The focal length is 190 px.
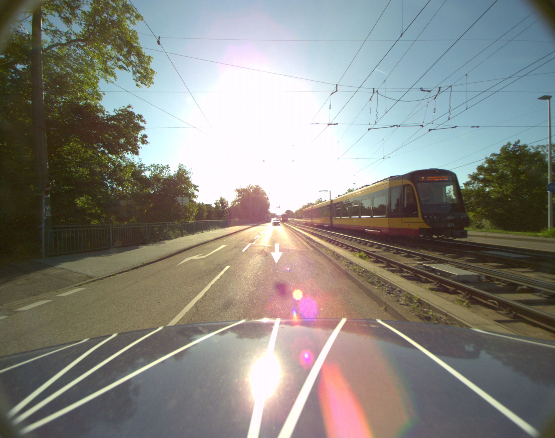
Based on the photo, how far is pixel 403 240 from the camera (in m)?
10.0

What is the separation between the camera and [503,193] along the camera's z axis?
66.1 ft

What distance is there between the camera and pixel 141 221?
1588 cm

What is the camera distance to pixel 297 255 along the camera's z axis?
8.68m

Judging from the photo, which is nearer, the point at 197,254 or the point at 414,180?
the point at 414,180

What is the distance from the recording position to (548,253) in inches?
307

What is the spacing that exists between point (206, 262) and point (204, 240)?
7.23 m

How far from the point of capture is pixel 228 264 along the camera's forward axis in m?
7.43

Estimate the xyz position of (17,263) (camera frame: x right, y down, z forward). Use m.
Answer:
(-10.05, 1.63, 7.51)

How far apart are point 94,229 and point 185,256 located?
6.86 metres

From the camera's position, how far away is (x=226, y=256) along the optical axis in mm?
8493

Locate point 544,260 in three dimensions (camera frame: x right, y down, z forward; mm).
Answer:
(7896, 1178, 5791)

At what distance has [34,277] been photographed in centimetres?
605

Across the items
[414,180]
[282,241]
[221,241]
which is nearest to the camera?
[414,180]

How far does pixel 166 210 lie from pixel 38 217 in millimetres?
8253

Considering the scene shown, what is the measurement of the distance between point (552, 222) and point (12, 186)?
1358 inches

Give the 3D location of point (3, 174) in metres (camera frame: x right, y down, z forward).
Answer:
(-11.40, -1.93, 8.09)

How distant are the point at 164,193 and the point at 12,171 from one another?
769 centimetres

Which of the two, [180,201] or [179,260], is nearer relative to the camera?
[179,260]

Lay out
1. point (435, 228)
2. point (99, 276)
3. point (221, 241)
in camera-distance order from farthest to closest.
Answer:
point (221, 241), point (435, 228), point (99, 276)

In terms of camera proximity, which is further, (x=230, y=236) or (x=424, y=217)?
(x=230, y=236)

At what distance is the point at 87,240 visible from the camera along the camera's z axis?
1013 centimetres

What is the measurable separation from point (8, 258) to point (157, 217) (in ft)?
27.3
